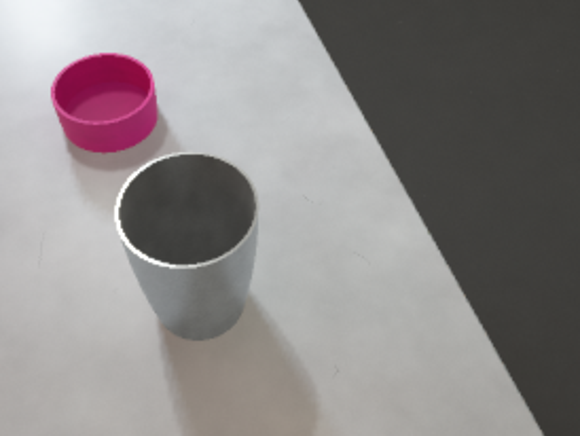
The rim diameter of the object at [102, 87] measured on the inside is 6.1 centimetres.
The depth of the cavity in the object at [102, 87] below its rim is 2.4 centimetres.
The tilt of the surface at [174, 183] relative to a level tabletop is 88 degrees.
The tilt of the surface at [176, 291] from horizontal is 87 degrees.
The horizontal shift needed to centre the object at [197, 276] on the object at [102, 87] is 15.5 centimetres.
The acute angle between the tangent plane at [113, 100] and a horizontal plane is 0 degrees.
